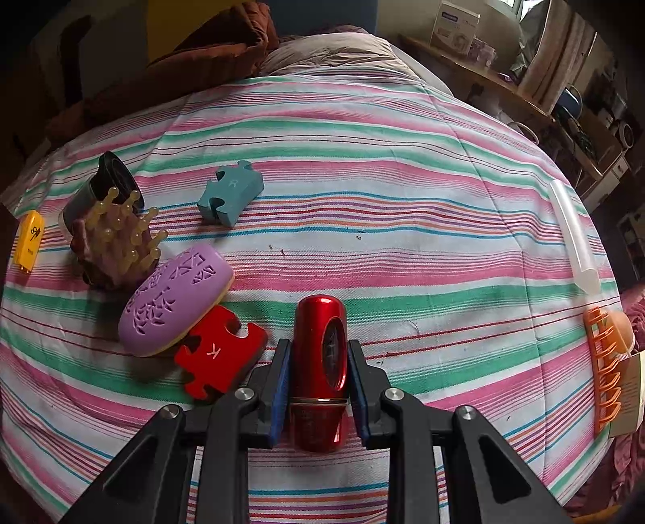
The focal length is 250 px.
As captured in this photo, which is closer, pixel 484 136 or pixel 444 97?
pixel 484 136

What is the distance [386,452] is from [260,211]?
0.532 ft

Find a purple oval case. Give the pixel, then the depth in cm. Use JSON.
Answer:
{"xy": [173, 302], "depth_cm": 10.2}

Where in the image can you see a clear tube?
[572,233]

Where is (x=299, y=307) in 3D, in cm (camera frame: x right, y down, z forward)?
(-0.8, 1.2, 11.5)

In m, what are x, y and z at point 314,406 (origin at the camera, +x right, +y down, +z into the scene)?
(-0.001, 0.051, 0.092)

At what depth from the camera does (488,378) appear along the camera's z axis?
0.381 ft

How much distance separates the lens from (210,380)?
0.099 meters

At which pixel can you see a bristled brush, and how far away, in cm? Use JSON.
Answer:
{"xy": [117, 241], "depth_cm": 9.8}

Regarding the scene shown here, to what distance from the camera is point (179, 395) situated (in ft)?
0.347

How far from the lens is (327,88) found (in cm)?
24.5

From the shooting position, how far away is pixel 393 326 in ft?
0.425

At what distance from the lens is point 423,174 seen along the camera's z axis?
0.184 meters

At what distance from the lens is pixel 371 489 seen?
0.090m

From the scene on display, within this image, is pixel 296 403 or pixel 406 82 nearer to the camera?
pixel 296 403

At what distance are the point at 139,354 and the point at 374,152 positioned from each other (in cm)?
22.5

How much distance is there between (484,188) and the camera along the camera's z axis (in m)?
0.188

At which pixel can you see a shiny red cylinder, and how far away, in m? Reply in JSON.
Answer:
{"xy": [320, 362], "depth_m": 0.100}

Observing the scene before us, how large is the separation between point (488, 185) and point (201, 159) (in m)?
0.271

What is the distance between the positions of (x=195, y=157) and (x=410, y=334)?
216 mm

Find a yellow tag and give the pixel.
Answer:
[28, 238]

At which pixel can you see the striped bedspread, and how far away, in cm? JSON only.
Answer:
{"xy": [403, 201], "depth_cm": 16.9}
